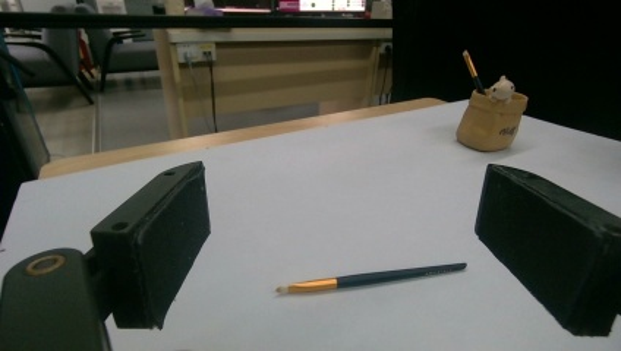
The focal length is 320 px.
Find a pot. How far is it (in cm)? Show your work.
Position in the image: (491, 117)
Opposite edges: (466, 110), (518, 128)
Size in the image = sqrt((518 - 466)^2 + (128 - 110)^2) = 55 px
Actual size ≈ 7.6 cm
Distance from the camera = focal length * actual size / size in the image = 320 * 7.6 / 55 = 44.2 cm
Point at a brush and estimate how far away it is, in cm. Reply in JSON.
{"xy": [371, 278], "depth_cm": 23.9}
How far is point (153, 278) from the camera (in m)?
0.070
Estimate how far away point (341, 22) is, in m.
1.402
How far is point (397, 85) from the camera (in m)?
1.629
